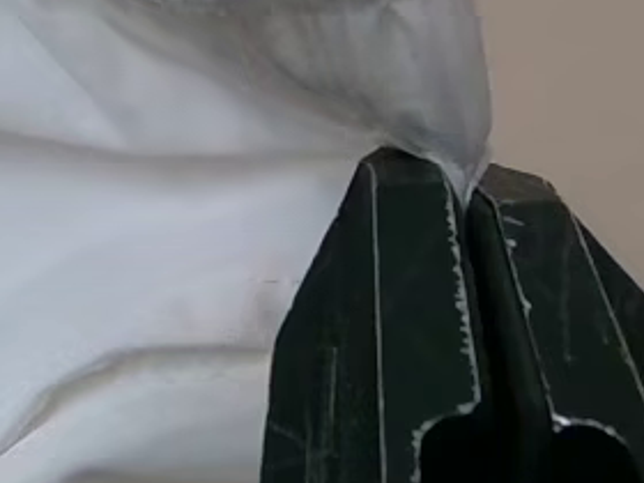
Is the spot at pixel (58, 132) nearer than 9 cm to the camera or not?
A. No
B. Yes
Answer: A
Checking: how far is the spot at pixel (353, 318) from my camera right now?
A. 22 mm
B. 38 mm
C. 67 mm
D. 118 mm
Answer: C
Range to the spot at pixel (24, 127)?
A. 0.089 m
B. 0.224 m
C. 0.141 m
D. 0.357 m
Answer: C
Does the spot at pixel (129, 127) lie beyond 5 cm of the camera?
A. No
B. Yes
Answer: B
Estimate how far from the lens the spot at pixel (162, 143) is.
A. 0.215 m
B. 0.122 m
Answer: B
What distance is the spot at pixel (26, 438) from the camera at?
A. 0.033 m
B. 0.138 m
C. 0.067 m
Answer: B
